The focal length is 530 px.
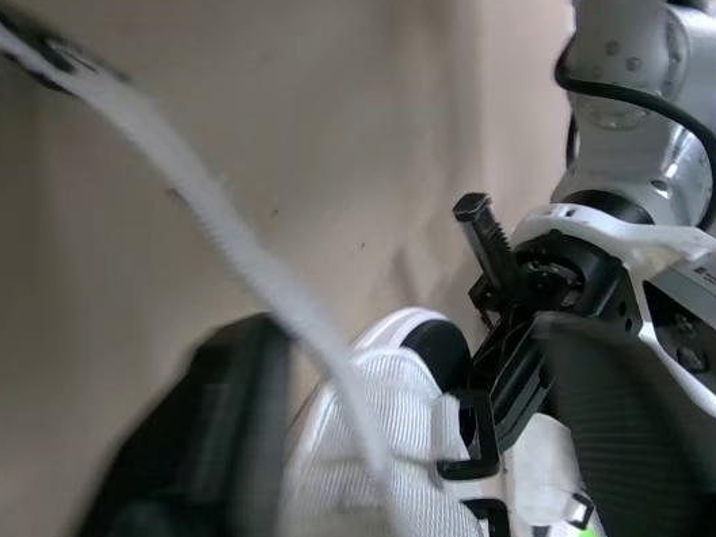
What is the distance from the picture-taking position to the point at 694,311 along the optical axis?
16.6 centimetres

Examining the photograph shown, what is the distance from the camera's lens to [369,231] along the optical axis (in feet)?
0.627

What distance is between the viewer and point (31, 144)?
0.082m

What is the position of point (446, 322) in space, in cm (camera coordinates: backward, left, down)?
(-20.6, -3.4, 2.1)

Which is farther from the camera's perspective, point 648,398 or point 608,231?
point 608,231

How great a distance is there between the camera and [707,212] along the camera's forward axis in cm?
23.2

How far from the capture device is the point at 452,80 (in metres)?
0.250

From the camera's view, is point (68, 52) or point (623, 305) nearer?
point (68, 52)

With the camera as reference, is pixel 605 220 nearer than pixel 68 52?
No

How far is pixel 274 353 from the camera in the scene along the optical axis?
8.2cm

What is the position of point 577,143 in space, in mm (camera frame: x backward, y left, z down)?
(-254, -105, -60)

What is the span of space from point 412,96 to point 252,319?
6.21 inches

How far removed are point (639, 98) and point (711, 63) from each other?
0.028 metres

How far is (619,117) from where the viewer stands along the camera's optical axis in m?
0.228

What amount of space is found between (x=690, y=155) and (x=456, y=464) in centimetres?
16.5

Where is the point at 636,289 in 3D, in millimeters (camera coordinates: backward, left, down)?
(-200, -107, 8)

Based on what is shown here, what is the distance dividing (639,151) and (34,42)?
0.226 m

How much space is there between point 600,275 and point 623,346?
0.132 meters

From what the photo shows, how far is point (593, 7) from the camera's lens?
0.228 metres

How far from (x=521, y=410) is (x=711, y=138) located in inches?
5.36

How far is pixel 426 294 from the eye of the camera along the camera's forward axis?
0.232 m
